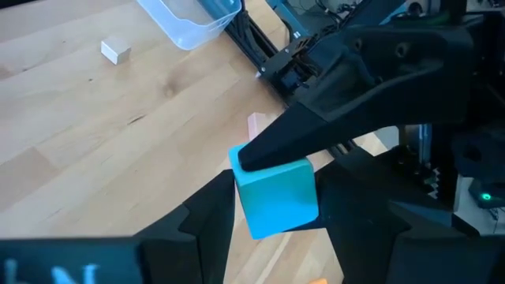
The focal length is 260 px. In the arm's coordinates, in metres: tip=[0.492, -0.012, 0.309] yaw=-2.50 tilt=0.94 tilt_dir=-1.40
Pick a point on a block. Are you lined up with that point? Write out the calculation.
Block: pixel (275, 196)
Where the gripper would land if it went straight down: (276, 185)
Error right in the image ≈ -0.002 m
Error up in the image ≈ -0.006 m
Image right, in the arm's axes = (cos(yaw), sin(yaw)) = (cos(-2.50), sin(-2.50)) = (-0.801, -0.598)
Image up, in the arm's axes = (-sin(yaw), cos(yaw)) = (0.598, -0.801)
Move = error right × image right + error up × image up = -0.002 × (-0.801, -0.598) + (-0.006) × (0.598, -0.801) = (-0.002, 0.006) m
New position = tip + move = (0.492, -0.012) + (-0.002, 0.006) = (0.490, -0.006) m
Length of the move = √((-0.002)² + 0.006²) = 0.006 m
Lined up (within 0.02 m)? 0.006 < 0.02, so yes
